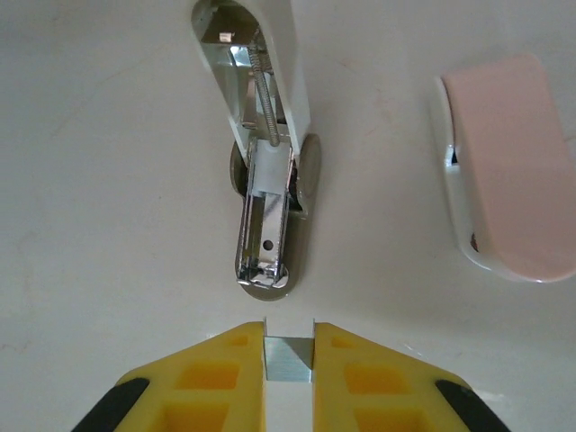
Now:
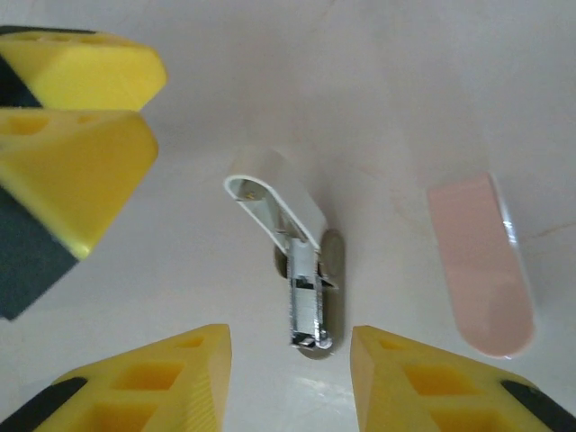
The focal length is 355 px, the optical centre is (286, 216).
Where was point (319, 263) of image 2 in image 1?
[295, 176]
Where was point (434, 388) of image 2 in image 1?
on the gripper
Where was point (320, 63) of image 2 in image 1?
out of view
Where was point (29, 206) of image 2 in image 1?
out of view
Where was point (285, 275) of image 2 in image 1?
[242, 191]
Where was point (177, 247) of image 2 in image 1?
[76, 164]
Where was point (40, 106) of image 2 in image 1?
out of view
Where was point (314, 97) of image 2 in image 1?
out of view
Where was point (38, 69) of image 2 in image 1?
out of view
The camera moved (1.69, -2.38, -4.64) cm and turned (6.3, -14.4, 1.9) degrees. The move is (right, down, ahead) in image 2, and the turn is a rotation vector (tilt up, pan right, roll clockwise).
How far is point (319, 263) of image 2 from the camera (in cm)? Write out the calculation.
Same point in image 1: (295, 176)
Lens distortion: small
With the camera's turn undone = (295, 176) rotated by (-6.3, 14.4, -1.9) degrees = (386, 213)
Parallax in x = 386 - 319 = 67 px
Pixels from centre = 386 - 286 = 100 px
Depth = (focal length * move right - pixels from centre * move ahead) / parallax = (355 * 1.69 - 100 * (-4.64)) / 67 = (599.95 - (-464)) / 67 = 1063.95 / 67 = 15.9 cm
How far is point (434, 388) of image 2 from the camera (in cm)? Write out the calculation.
Same point in image 1: it moves with the camera, so can't triangulate
Estimated depth: about 7.1 cm
